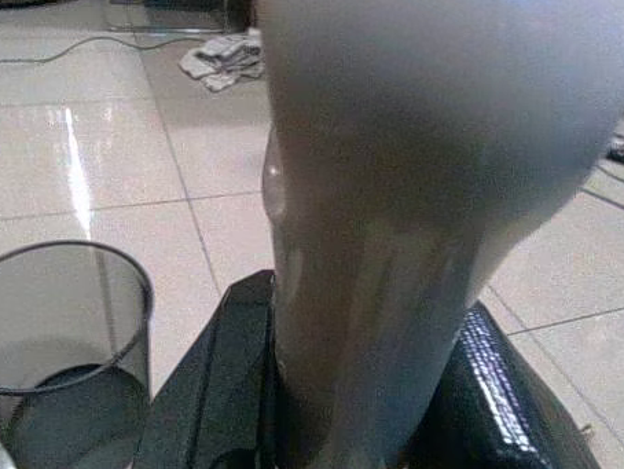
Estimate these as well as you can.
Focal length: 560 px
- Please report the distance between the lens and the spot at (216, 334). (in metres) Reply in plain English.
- The depth of the spot at (216, 334) is 0.071 m.
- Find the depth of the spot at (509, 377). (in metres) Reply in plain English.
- The spot at (509, 377) lies at roughly 0.066 m from the camera.
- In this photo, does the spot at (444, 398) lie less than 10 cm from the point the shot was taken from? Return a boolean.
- True
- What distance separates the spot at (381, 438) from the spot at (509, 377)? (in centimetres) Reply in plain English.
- distance from the spot at (381, 438) to the spot at (509, 377) is roughly 1.7 cm
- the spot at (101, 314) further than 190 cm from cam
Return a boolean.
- False
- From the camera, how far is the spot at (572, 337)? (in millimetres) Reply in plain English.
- The range from the camera to the spot at (572, 337) is 1033 mm.
